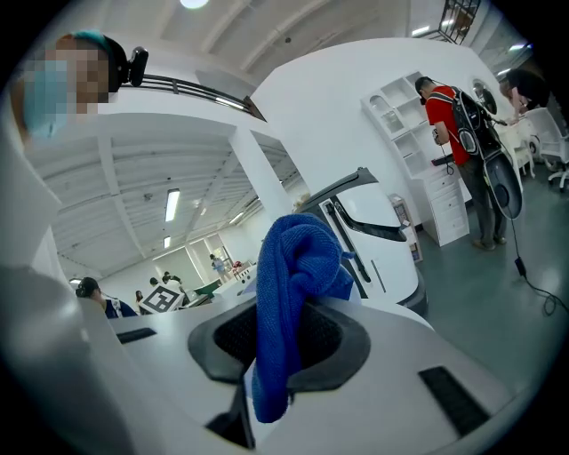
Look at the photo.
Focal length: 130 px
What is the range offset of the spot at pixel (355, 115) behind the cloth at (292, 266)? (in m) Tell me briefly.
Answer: The spot at pixel (355, 115) is 1.32 m farther back.
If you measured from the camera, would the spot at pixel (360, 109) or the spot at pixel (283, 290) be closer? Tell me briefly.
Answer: It's the spot at pixel (283, 290).
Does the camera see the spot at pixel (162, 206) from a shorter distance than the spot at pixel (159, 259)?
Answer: yes
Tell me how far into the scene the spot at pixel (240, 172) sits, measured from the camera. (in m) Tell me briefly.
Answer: It's about 3.07 m away.
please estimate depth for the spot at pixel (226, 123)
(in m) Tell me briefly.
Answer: It's roughly 1.30 m from the lens.
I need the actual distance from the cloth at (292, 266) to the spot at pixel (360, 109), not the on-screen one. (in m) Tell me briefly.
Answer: Approximately 2.30 m.
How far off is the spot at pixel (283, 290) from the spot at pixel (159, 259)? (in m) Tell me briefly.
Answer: It's about 6.04 m.
